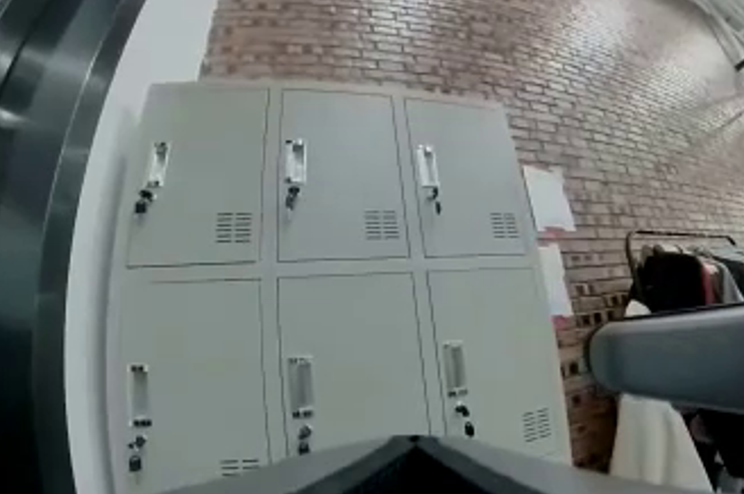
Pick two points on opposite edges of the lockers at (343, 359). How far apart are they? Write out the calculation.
Actual span ≈ 25.3 cm
Edges: (283, 365), (420, 353)
Span in pixels = sqrt((420 - 283)^2 + (365 - 353)^2) = 138 px
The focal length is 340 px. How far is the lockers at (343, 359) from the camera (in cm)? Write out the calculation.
Distance = focal length * actual span / span in pixels = 340 * 25.3 / 138 = 62.3 cm
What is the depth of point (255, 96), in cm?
67.0
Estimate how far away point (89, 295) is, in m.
0.47
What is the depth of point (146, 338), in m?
0.51
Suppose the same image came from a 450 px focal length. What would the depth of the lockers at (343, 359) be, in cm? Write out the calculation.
Distance = focal length * actual span / span in pixels = 450 * 25.3 / 138 = 82.5 cm
